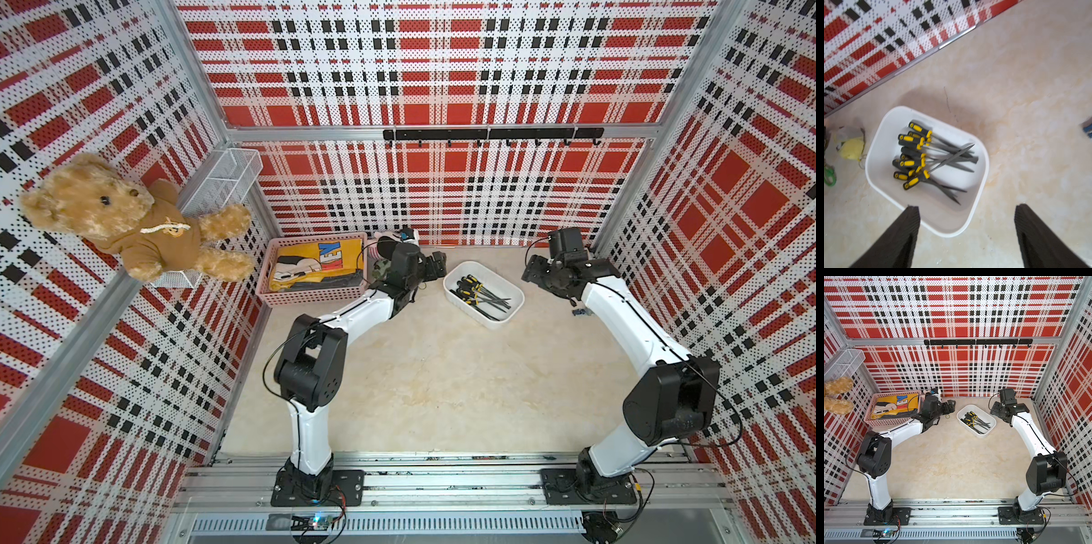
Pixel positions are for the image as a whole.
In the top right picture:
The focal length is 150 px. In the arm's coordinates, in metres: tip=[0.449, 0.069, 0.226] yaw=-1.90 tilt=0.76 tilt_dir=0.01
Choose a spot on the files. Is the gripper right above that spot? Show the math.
Files: at (921, 163)
Going straight down, the gripper lands at: (998, 187)
Error right in the image ~ -0.165 m
Error up in the image ~ 0.044 m
Image right, in the arm's axes = (cos(yaw), sin(yaw)) = (cos(-1.90), sin(-1.90)) = (-0.323, -0.946)
Image up, in the arm's axes = (-sin(yaw), cos(yaw)) = (0.946, -0.323)
Move = error right * image right + error up * image up = -0.165 * (-0.323, -0.946) + 0.044 * (0.946, -0.323) = (0.095, 0.142) m
Target = tip + move = (0.449, 0.069) + (0.095, 0.142) = (0.544, 0.211) m
Distance to move = sqrt(0.095**2 + 0.142**2) = 0.171 m
Lined up (within 0.02 m)? 0.171 >= 0.02, so no
